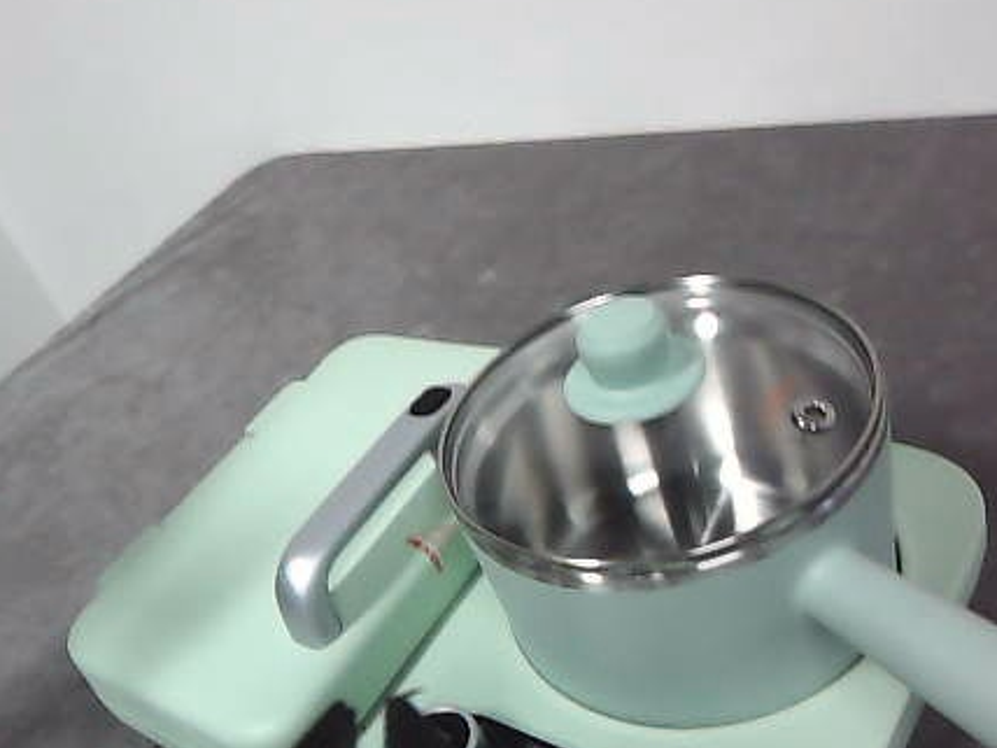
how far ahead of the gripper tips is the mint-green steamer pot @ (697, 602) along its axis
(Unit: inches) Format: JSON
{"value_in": 7.9}
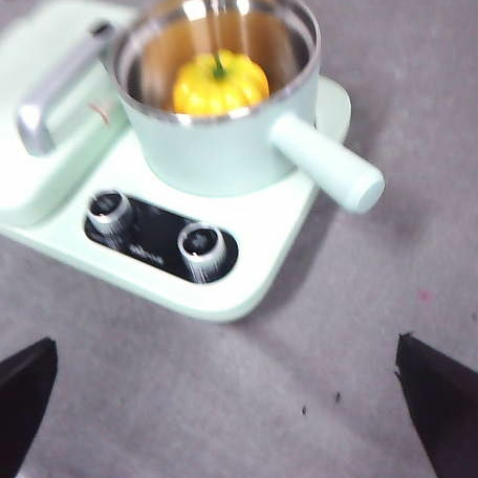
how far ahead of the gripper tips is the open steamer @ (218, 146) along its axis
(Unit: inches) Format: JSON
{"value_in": 9.1}
